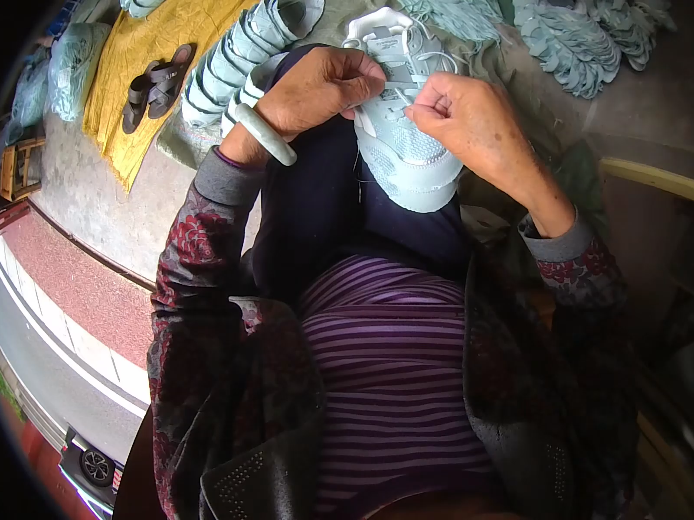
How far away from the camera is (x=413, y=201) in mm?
298

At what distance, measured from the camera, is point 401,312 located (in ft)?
0.823

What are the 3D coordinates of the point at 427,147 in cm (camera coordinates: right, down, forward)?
(7.8, -11.3, 24.0)

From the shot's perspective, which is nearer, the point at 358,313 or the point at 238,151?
the point at 238,151

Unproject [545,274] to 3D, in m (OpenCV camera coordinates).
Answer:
(0.217, 0.017, 0.234)

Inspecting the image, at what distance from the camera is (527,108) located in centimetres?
60.4

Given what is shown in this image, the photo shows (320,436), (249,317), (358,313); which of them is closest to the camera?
(320,436)

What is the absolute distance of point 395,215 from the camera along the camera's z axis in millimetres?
325

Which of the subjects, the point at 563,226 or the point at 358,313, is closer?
the point at 563,226

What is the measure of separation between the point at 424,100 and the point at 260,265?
0.277 metres

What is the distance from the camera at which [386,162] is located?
0.912 feet

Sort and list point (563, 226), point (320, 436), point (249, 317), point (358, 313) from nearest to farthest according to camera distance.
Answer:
point (320, 436), point (563, 226), point (358, 313), point (249, 317)

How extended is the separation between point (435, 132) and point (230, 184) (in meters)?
0.176

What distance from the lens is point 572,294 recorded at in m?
0.210

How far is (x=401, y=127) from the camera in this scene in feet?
0.792

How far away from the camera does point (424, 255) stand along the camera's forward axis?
32.9 centimetres

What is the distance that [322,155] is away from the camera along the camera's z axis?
0.283 metres

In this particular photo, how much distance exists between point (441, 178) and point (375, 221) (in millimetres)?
116

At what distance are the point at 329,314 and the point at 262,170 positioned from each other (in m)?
0.153

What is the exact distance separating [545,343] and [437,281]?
151 millimetres

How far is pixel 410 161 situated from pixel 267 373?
23.6 cm

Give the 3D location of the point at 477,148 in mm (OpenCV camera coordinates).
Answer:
(97, -86, 173)
